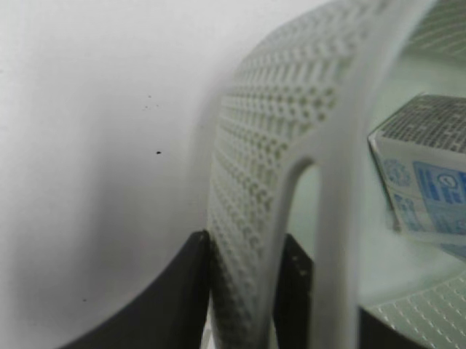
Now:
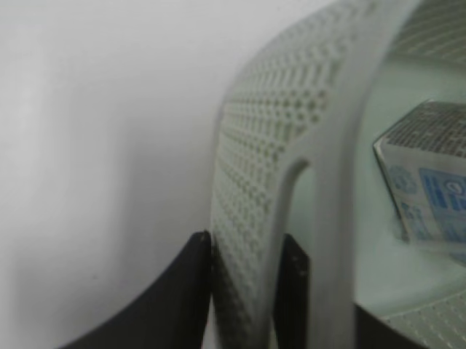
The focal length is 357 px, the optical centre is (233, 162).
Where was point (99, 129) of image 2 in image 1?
out of view
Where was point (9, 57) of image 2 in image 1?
out of view
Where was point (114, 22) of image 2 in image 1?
out of view
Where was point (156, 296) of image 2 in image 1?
on the gripper
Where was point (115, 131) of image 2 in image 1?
out of view
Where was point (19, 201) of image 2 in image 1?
out of view
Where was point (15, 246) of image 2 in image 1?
out of view
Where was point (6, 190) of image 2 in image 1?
out of view
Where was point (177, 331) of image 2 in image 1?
on the gripper
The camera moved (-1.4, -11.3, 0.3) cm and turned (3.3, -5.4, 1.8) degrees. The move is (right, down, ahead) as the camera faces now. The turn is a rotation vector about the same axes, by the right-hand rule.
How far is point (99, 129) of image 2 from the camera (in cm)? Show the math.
In image 1: out of view, so can't triangulate
Depth ≈ 15.4 cm
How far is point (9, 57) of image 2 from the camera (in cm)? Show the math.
In image 1: out of view, so can't triangulate
Depth ≈ 13.9 cm
